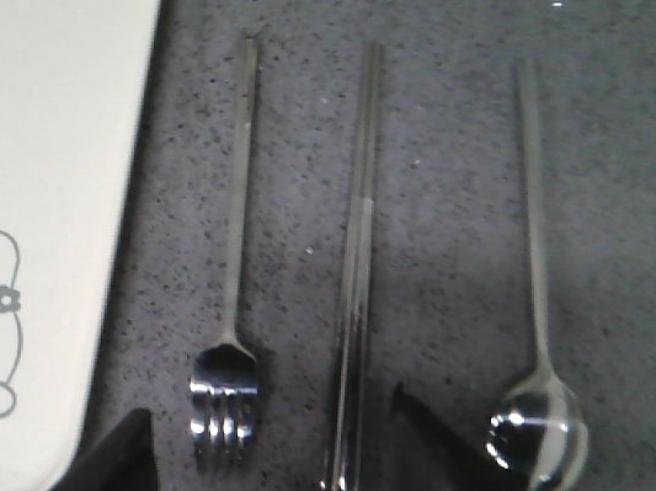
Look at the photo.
Q1. The spoon at column 537, row 439 — how far ahead of the fingertips along the approach axis? Report lengths in mm.
A1. 96 millimetres

Q2. What's the horizontal offset of the spoon at column 537, row 439 from the tool tip in this view? Report lengths in mm.
A2. right 99 millimetres

